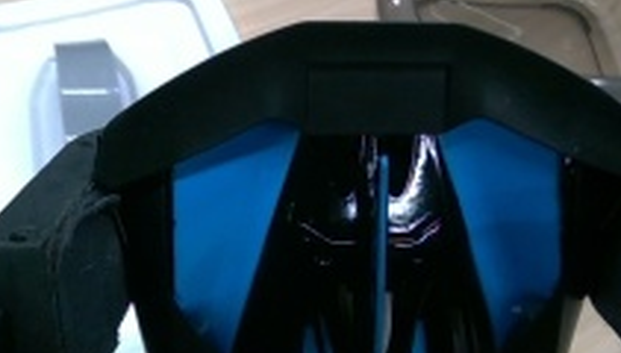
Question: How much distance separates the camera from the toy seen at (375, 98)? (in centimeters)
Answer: 7.3 cm.

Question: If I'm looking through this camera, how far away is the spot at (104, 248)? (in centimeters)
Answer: 7.9 cm.

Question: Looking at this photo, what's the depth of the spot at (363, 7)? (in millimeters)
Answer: 373 mm.

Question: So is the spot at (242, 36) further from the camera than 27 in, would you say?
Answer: No.

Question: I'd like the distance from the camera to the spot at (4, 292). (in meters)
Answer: 0.068 m.

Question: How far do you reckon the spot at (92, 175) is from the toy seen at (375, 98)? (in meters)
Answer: 0.038 m.

